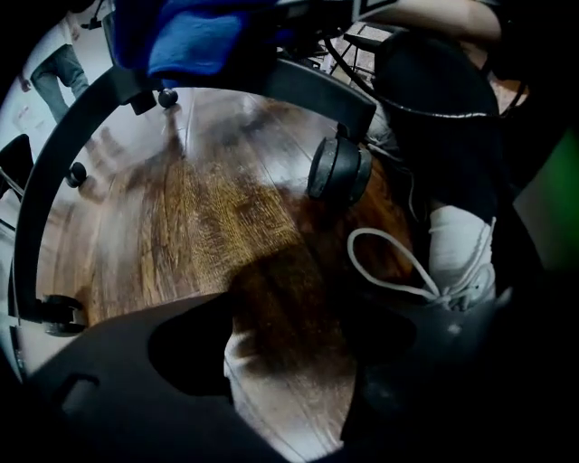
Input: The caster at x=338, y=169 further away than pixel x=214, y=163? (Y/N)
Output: N.
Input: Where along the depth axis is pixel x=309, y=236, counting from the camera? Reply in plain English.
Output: Pixel x=309, y=236 appears at a camera distance of 127mm.
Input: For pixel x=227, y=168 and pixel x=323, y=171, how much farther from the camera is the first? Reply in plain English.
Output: Pixel x=227, y=168 is more remote from the camera than pixel x=323, y=171 by 48mm.
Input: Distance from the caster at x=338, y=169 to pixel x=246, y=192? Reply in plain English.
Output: The straight-line distance between pixel x=246, y=192 and the caster at x=338, y=169 is 93mm.
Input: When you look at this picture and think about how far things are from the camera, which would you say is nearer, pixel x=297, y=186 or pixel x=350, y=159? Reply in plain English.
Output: Between pixel x=297, y=186 and pixel x=350, y=159, the one closer to the camera is pixel x=350, y=159.
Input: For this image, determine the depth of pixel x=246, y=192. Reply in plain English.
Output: Looking through the camera, pixel x=246, y=192 is about 138mm away.
